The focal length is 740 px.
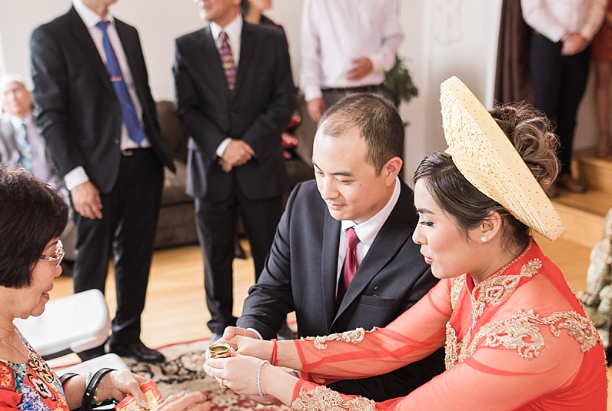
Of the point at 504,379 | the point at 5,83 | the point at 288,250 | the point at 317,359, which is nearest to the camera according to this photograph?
the point at 504,379

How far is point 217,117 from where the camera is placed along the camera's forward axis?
3.49m

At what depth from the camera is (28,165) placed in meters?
4.37

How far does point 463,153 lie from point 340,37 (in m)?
3.89

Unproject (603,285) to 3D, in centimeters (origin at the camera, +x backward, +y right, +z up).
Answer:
(-314, 126, -34)

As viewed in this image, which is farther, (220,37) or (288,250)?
(220,37)

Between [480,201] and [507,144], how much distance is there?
0.14 metres

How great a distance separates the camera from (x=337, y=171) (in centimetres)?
183

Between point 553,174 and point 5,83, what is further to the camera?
point 5,83

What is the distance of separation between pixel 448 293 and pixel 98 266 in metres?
2.03

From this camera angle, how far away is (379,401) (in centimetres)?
183

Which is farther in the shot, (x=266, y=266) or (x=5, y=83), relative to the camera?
(x=5, y=83)

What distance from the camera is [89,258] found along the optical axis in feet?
10.6

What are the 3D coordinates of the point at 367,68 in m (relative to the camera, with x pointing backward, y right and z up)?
(-5.06, 0.41, 0.91)

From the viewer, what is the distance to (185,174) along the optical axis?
4.96m

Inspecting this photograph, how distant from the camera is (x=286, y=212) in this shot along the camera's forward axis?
2.17 metres

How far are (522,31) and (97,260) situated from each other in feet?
11.0

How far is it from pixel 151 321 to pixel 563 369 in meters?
2.79

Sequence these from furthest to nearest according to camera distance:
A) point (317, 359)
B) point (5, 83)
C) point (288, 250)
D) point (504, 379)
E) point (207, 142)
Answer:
point (5, 83) > point (207, 142) > point (288, 250) > point (317, 359) > point (504, 379)

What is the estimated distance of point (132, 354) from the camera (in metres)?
3.38

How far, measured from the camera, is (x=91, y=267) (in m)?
3.24

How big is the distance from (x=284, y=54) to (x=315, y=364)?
219 centimetres

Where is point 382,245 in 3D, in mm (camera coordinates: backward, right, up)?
(-1866, 192, -103)
